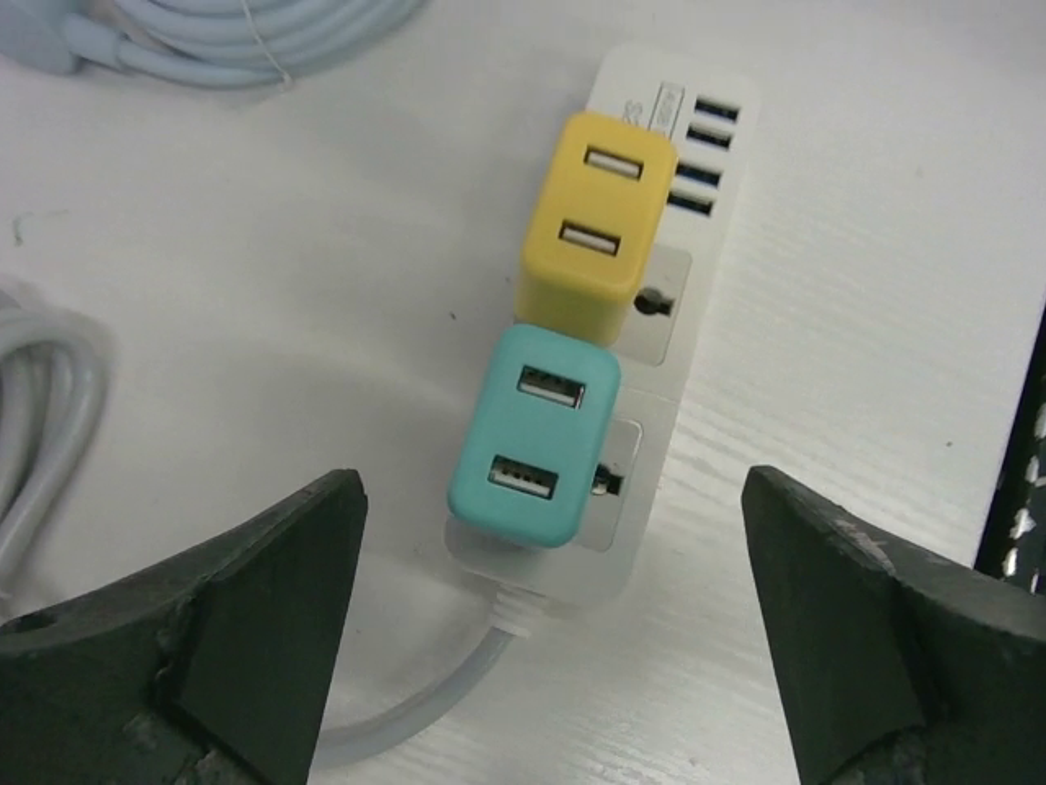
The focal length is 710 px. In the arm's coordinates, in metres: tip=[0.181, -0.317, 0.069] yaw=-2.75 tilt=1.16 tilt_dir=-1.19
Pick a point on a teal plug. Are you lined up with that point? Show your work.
Teal plug: at (530, 450)
Going straight down, the gripper lands at: (554, 483)
Gap right in the picture ≈ -0.005 m
Gap up in the picture ≈ 0.003 m
Picture right, in the arm's axes = (cos(yaw), sin(yaw)) = (cos(-2.75), sin(-2.75)) = (-0.924, -0.382)
Picture up, in the arm's axes = (-sin(yaw), cos(yaw)) = (0.382, -0.924)
Move = gap right × picture right + gap up × picture up = -0.005 × (-0.924, -0.382) + 0.003 × (0.382, -0.924) = (0.006, -0.001) m
Target = tip + move = (0.181, -0.317) + (0.006, -0.001) = (0.187, -0.318) m
Distance to move = √(0.006² + (-0.001)²) = 0.006 m
Lined up (within 0.02 m)? 0.006 < 0.02, so yes
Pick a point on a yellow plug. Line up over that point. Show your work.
Yellow plug: at (602, 197)
Going straight down, the gripper lands at: (554, 483)
Gap right in the picture ≈ 0.010 m
Gap up in the picture ≈ 0.055 m
Picture right, in the arm's axes = (cos(yaw), sin(yaw)) = (cos(-2.75), sin(-2.75)) = (-0.924, -0.382)
Picture up, in the arm's axes = (-sin(yaw), cos(yaw)) = (0.382, -0.924)
Move = gap right × picture right + gap up × picture up = 0.010 × (-0.924, -0.382) + 0.055 × (0.382, -0.924) = (0.012, -0.055) m
Target = tip + move = (0.181, -0.317) + (0.012, -0.055) = (0.193, -0.372) m
Distance to move = √(0.012² + (-0.055)²) = 0.056 m
Already lined up (within 0.02 m)? 0.056 ≥ 0.02, so no
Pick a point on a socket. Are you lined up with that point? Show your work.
Socket: at (683, 98)
Going straight down, the gripper lands at: (554, 483)
Gap right in the picture ≈ 0.038 m
Gap up in the picture ≈ 0.113 m
Picture right, in the arm's axes = (cos(yaw), sin(yaw)) = (cos(-2.75), sin(-2.75)) = (-0.924, -0.382)
Picture up, in the arm's axes = (-sin(yaw), cos(yaw)) = (0.382, -0.924)
Move = gap right × picture right + gap up × picture up = 0.038 × (-0.924, -0.382) + 0.113 × (0.382, -0.924) = (0.008, -0.119) m
Target = tip + move = (0.181, -0.317) + (0.008, -0.119) = (0.189, -0.436) m
Distance to move = √(0.008² + (-0.119)²) = 0.119 m
Lined up (within 0.02 m)? 0.119 ≥ 0.02, so no
